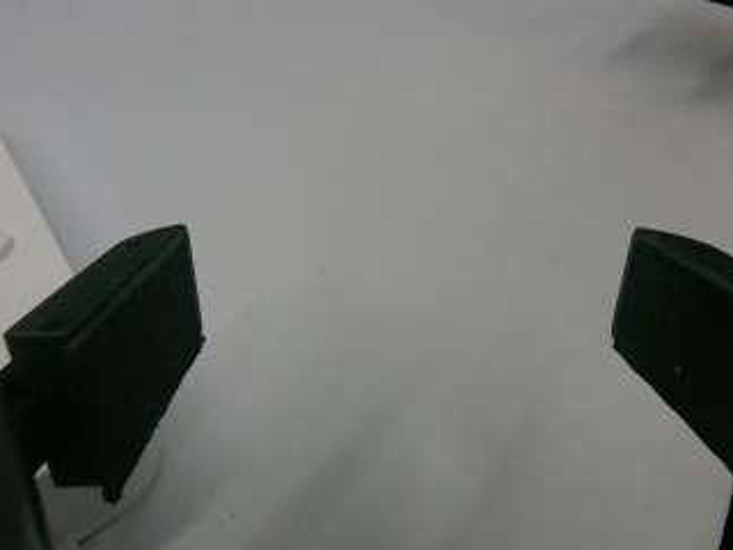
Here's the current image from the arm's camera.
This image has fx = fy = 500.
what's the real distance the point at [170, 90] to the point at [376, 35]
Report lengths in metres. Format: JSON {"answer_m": 0.166}
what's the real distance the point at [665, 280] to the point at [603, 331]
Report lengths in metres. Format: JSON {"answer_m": 0.089}
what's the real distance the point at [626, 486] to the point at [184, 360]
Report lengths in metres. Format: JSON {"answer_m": 0.112}
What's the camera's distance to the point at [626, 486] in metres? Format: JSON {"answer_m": 0.125}
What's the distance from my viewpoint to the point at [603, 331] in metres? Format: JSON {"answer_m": 0.164}
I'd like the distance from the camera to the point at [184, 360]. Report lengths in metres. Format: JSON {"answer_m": 0.089}
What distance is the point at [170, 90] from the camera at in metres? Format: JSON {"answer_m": 0.276}
